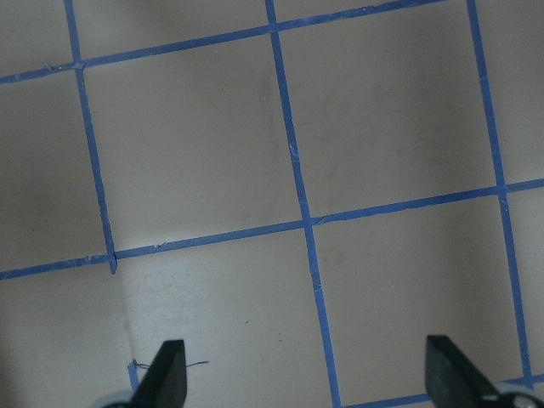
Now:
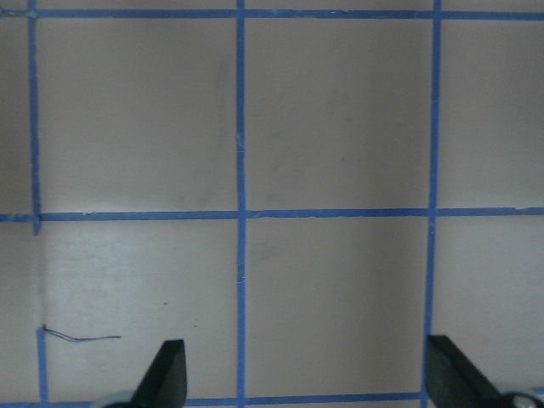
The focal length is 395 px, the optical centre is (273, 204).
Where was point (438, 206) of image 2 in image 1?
[506, 183]
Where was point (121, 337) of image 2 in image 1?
[209, 361]
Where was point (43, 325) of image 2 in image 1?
[133, 360]
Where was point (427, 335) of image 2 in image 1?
[518, 316]
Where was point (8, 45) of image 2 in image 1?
[62, 99]
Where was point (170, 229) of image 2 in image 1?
[239, 249]
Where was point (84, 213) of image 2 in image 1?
[156, 246]
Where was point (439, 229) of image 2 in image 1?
[512, 205]
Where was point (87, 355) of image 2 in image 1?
hidden
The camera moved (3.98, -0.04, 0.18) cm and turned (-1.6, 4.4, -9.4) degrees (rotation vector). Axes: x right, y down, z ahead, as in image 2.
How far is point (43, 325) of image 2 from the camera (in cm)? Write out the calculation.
Same point in image 1: (133, 360)
Lens distortion: small
Corrected for the turn = (133, 360) rotated by (1.6, -4.4, 9.4) degrees = (76, 324)
Parallax in x = 76 - 43 = 33 px
Pixels from centre = 76 - 273 = -197 px
Depth = (focal length * move right - pixels from centre * move ahead) / parallax = (395 * 3.98 - (-197) * 0.18) / 33 = (1572.1 - (-35.46)) / 33 = 1607.56 / 33 = 48.7 cm
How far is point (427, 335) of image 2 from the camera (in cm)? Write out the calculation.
Same point in image 1: (518, 316)
Lens distortion: small
Corrected for the turn = (518, 316) rotated by (1.6, -4.4, 9.4) degrees = (457, 334)
Parallax in x = 457 - 427 = 30 px
Pixels from centre = 457 - 273 = 184 px
Depth = (focal length * move right - pixels from centre * move ahead) / parallax = (395 * 3.98 - 184 * 0.18) / 30 = (1572.1 - 33.12) / 30 = 1538.98 / 30 = 51.3 cm
